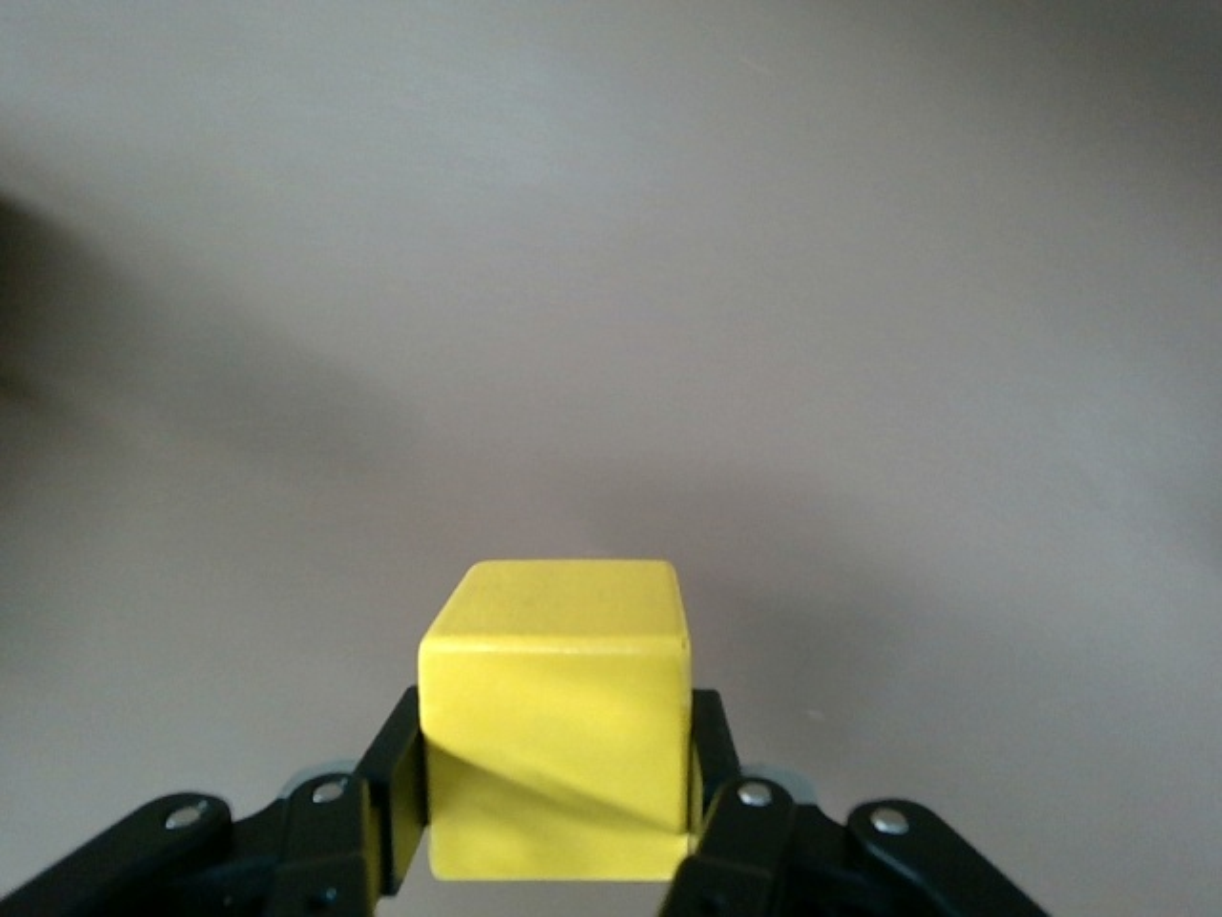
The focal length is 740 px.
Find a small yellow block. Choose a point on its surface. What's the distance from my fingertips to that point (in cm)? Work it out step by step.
Where the fingertips would meet: at (567, 730), depth ≈ 16.4 cm
Small yellow block: at (554, 660), depth ≈ 13.4 cm
Forward = object depth - fingertip depth = 13.4 - 16.4 = -3.0 cm
Right of the fingertips ≈ 0.0 cm
Down from the fingertips ≈ -2.4 cm
Distance = sqrt(forward^2 + right^2 + down^2) = sqrt((-3.0)^2 + 0.0^2 + (-2.4)^2) = 3.8 cm
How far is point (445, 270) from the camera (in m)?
0.37
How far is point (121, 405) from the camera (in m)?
0.39
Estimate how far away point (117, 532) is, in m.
0.41
